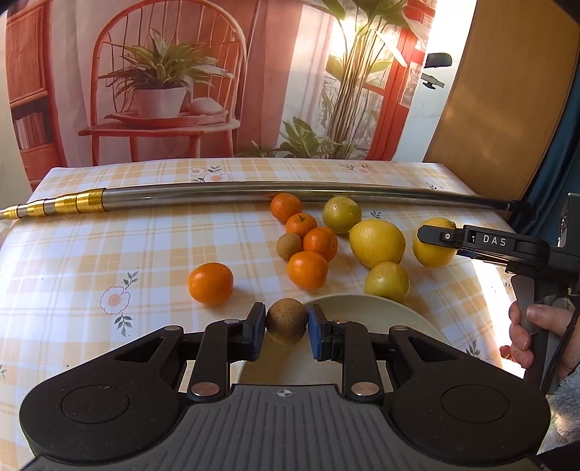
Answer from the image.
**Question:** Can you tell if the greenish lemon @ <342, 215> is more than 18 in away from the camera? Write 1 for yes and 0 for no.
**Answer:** 0

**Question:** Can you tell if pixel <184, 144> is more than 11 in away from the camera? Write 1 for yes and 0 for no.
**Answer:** 1

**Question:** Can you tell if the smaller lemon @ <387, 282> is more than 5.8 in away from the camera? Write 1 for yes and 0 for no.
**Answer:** 1

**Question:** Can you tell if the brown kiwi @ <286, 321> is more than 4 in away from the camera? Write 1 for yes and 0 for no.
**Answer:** 1

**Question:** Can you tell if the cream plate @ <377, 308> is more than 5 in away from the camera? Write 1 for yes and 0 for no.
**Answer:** 1

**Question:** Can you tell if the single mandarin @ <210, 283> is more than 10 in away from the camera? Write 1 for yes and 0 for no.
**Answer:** 0

